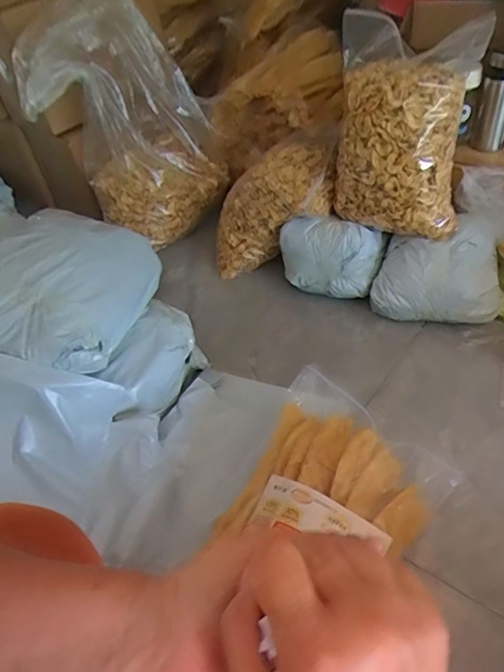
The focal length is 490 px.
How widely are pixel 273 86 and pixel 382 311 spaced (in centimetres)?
65.6

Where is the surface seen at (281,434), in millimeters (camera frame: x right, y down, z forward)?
(50, 167, 820)

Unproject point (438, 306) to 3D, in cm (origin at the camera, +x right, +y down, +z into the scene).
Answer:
(39.1, -6.1, 100.7)

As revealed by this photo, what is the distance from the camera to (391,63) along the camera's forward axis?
38.06 inches

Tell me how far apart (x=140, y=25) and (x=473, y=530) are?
122.5 cm

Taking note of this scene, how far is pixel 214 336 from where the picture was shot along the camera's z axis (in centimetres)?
127.5

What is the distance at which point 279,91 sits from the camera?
4.114ft

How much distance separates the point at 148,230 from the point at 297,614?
48.47 inches

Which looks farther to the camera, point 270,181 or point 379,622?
point 270,181

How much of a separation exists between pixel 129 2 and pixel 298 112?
431 mm

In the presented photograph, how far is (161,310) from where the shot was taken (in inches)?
38.90

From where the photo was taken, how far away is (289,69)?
50.67 inches

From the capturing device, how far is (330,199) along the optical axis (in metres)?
1.09

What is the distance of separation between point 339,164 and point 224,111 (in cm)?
42.1

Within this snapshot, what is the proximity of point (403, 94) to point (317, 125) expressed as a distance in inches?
14.62

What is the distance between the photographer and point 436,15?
3.514 ft

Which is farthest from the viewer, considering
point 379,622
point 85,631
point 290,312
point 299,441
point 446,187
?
point 290,312

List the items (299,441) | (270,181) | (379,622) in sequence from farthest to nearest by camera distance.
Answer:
(270,181) > (299,441) > (379,622)

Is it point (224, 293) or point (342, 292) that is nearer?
point (342, 292)

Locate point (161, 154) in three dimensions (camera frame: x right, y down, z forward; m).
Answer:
(-0.227, -0.456, 1.296)

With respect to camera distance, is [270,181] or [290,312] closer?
[270,181]

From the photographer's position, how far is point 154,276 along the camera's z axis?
0.99 metres

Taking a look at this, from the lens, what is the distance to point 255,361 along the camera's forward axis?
106.9cm
